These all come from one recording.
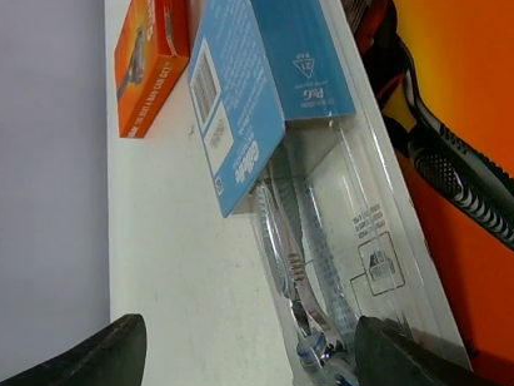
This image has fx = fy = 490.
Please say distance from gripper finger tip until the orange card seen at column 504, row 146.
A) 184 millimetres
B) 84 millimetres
B) 84 millimetres
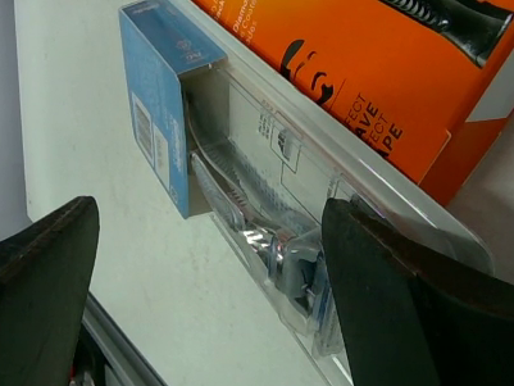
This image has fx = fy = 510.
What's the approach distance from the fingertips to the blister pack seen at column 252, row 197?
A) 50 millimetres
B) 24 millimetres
B) 24 millimetres
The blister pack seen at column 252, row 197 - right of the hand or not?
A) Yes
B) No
A) Yes
